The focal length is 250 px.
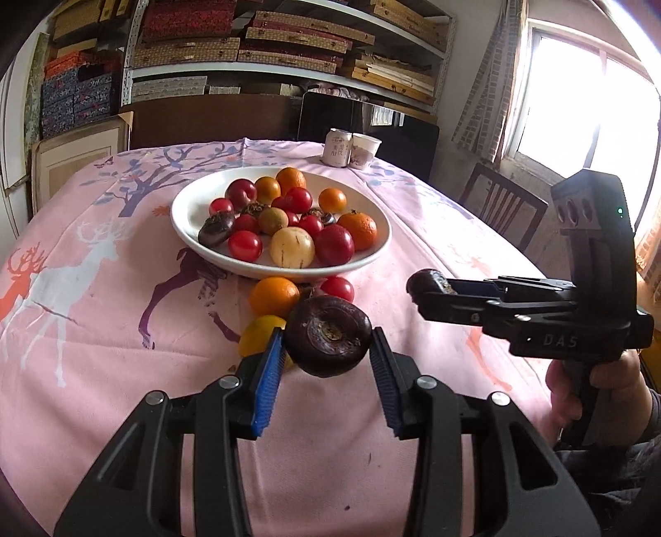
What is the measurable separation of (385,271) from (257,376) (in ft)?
0.71

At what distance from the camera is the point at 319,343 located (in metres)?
0.11

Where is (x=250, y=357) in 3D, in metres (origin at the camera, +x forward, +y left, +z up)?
(0.097, 0.031, -0.035)

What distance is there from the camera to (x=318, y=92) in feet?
3.77

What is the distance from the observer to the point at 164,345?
15.0 cm

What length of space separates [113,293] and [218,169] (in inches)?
13.90

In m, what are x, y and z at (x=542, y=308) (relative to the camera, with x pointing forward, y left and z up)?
(0.103, -0.120, -0.020)

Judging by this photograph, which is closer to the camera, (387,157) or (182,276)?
(182,276)

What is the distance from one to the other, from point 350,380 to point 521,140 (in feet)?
5.93

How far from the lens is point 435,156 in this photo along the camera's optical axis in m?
1.55

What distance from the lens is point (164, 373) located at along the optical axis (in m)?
0.13

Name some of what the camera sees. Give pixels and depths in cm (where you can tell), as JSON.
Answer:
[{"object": "table", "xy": [103, 330]}, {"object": "can", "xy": [338, 148], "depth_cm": 55.3}, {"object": "paper cup", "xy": [366, 150], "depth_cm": 56.4}, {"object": "yellow fruit", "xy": [260, 339], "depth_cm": 14.0}, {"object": "tomato", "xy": [338, 288], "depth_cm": 20.3}, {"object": "dark purple-brown water chestnut", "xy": [326, 336]}]

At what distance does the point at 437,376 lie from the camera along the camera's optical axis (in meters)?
0.17

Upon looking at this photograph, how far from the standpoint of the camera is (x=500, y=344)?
8.06 inches

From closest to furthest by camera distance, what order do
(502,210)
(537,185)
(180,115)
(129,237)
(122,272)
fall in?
1. (122,272)
2. (129,237)
3. (502,210)
4. (180,115)
5. (537,185)

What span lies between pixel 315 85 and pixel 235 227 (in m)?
1.37

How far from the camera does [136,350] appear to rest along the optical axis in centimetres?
13.8

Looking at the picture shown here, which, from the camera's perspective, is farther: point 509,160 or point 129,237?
point 509,160
